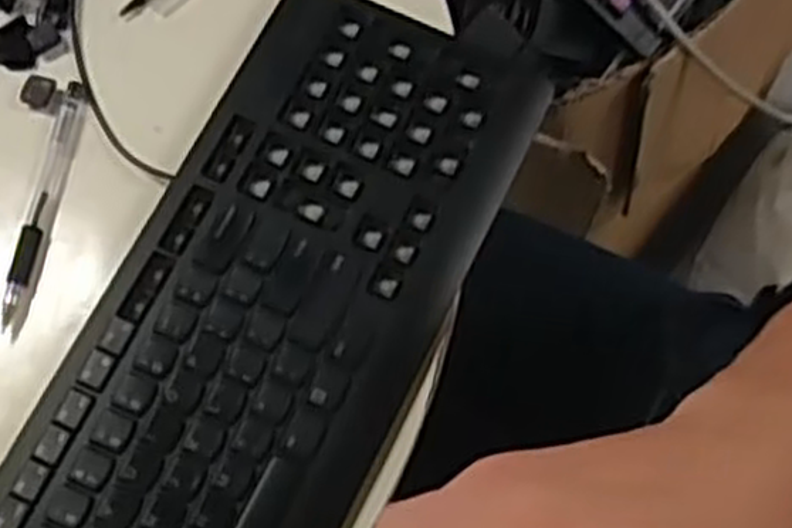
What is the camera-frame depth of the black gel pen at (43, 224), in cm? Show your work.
Opposite edges: (50, 81), (12, 340)
True span across the line of sight ≈ 12.7 cm
Span in the image = √((50 − 12)² + (340 − 81)²) = 262 px
Focal length ≈ 1070 px
Distance from the camera = focal length × true span / span in the image = 1070 × 12.7 / 262 = 51.9 cm
